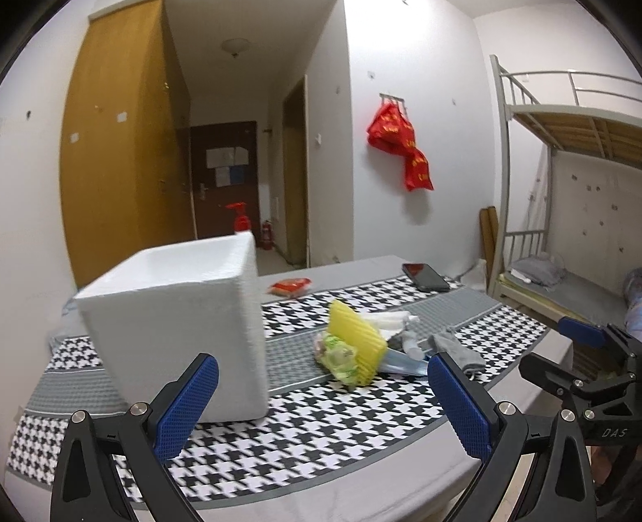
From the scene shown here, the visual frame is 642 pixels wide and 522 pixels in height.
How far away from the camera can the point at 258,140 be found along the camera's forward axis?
11.728ft

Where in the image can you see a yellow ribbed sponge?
(355,340)

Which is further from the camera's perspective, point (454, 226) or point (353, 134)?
point (454, 226)

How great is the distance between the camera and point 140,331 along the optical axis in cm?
17.4

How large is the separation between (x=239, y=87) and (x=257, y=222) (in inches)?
88.04

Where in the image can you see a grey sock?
(456, 348)

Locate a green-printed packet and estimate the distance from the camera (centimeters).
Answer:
(339, 358), 27.3 centimeters

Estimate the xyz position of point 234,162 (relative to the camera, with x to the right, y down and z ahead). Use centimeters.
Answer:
(-132.8, -153.2, 354.5)

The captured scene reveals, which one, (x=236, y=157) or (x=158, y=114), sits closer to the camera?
(x=158, y=114)

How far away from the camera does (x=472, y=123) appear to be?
1.711 m

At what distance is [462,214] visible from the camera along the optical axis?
6.225ft

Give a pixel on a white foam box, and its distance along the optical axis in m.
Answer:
(177, 319), 0.181 m

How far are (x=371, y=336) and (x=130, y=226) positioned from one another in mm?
1472

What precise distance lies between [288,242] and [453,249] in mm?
1892

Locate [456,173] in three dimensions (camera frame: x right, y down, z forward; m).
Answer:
(1.091, -0.728, 1.766)

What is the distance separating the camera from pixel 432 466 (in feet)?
0.514

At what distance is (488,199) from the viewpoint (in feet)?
6.568

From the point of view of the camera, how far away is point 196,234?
3611 millimetres

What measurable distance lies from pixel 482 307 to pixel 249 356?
45.9 cm

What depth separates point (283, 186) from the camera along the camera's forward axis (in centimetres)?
290.3

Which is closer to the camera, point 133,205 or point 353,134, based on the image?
point 133,205
